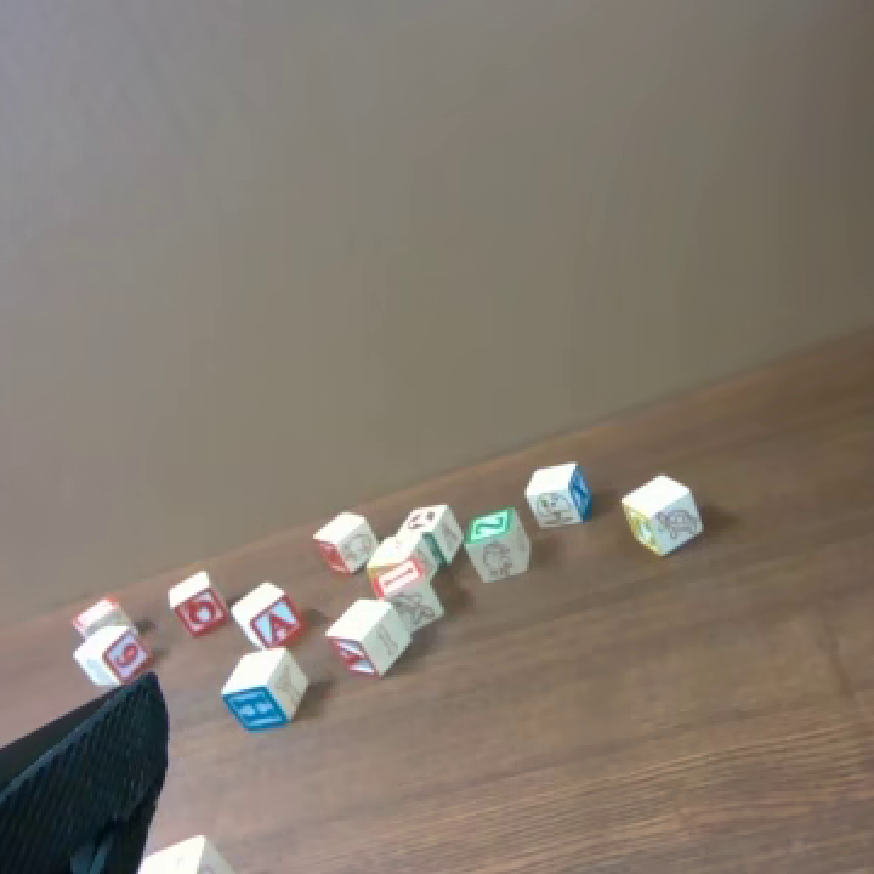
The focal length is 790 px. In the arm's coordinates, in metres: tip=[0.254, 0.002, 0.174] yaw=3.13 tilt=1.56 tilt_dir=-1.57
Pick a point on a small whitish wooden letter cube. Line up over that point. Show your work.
Small whitish wooden letter cube: pixel (659, 506)
Where the gripper would land: below the picture
Gap right in the picture ≈ 0.003 m
Gap up in the picture ≈ 0.315 m
Picture right, in the arm's axes = (cos(yaw), sin(yaw)) = (cos(3.13), sin(3.13)) = (-1.000, 0.012)
Picture up, in the arm's axes = (-sin(yaw), cos(yaw)) = (-0.012, -1.000)
Move = gap right · picture right + gap up · picture up = 0.003 · (-1.000, 0.012) + 0.315 · (-0.012, -1.000) = (-0.007, -0.315) m
Goal = tip + move = (0.254, 0.002) + (-0.007, -0.315) = (0.247, -0.313) m
Length of the move = √((-0.007)² + (-0.315)²) = 0.315 m
Lined up before moving (within 0.02 m)? 0.315 ≥ 0.02, so no
